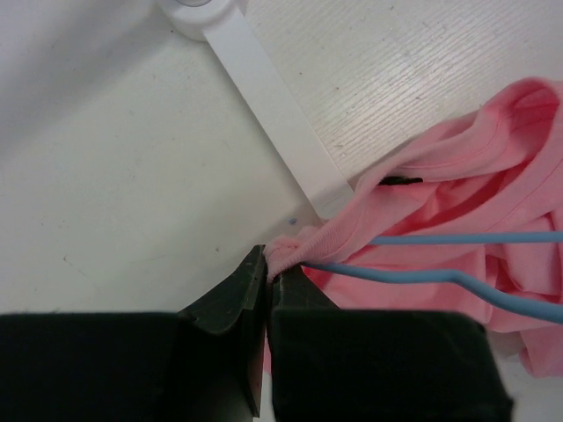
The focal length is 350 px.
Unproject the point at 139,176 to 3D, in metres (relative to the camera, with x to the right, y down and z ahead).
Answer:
(-0.109, -0.030, 0.259)

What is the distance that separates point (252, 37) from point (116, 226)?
0.171 metres

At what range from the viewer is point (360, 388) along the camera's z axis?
30 millimetres

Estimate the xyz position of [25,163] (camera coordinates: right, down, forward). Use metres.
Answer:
(-0.200, -0.041, 0.263)

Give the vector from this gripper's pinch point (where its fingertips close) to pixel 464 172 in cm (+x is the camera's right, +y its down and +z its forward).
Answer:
(10.0, -3.9, 2.9)

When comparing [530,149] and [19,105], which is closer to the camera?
[530,149]

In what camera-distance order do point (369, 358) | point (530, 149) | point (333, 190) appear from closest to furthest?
point (369, 358), point (530, 149), point (333, 190)

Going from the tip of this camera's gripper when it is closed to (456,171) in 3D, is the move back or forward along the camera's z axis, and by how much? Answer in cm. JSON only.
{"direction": "forward", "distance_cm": 2.8}

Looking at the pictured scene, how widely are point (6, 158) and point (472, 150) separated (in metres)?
0.325

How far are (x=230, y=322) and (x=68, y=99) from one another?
262 millimetres

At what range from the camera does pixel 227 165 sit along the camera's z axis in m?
0.254

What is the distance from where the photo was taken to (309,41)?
23.9 centimetres

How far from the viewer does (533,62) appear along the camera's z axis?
0.760 ft

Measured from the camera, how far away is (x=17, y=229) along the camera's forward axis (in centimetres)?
27.1

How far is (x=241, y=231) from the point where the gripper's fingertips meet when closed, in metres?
0.113

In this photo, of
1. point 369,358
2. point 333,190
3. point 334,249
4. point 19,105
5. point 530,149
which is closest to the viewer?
point 369,358

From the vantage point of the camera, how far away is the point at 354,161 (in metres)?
0.248

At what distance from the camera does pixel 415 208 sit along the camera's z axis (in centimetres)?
18.5

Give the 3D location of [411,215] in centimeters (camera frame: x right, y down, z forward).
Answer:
(7.3, 0.0, 19.6)

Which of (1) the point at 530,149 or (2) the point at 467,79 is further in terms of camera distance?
(2) the point at 467,79

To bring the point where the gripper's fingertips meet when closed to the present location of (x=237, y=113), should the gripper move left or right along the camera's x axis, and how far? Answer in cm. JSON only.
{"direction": "left", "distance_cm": 2.7}

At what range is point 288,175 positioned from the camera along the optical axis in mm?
252

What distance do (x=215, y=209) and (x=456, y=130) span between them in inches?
6.72

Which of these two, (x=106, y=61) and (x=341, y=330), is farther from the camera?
(x=106, y=61)

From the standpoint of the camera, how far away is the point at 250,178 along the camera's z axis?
0.832 ft

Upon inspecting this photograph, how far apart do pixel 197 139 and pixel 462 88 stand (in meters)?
0.191

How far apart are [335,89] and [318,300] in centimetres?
19.3
